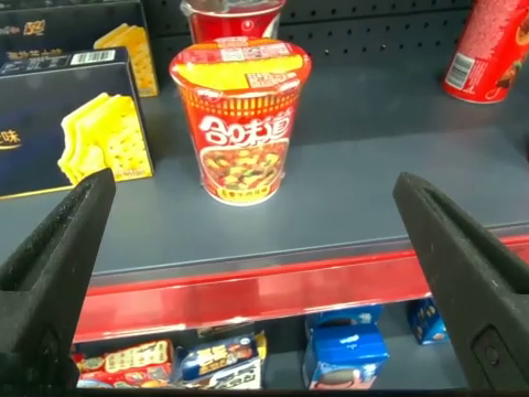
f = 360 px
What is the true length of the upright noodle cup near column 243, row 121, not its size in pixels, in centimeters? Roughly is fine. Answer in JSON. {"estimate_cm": 12}
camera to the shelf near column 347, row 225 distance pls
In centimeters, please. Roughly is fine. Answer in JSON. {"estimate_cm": 28}
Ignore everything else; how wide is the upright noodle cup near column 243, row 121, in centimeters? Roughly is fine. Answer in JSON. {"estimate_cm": 8}
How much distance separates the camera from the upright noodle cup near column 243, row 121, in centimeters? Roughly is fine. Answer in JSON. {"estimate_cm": 23}
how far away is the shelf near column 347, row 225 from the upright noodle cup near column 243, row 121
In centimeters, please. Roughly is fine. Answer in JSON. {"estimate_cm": 12}
